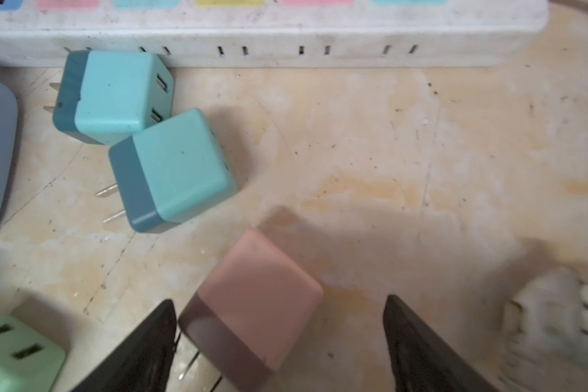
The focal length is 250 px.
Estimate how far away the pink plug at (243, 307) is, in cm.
9.1
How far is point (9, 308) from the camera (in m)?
0.13
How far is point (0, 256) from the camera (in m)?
0.13
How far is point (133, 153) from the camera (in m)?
0.11
